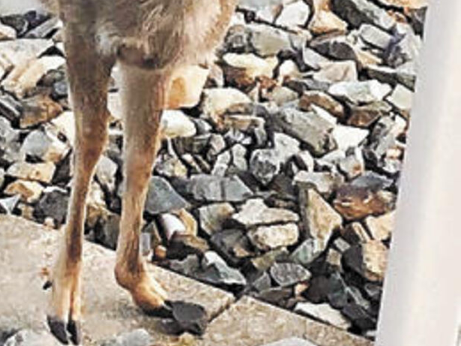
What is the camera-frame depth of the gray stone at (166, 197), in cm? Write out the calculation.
Edge pixels: (145, 203), (188, 203)
Real size across the line of sight ≈ 7.1 cm
Apparent size = 188 - 145 = 43 px
Focal length ≈ 2390 px
Depth = focal length · real size / apparent size = 2390 · 7.1 / 43 = 394.6 cm
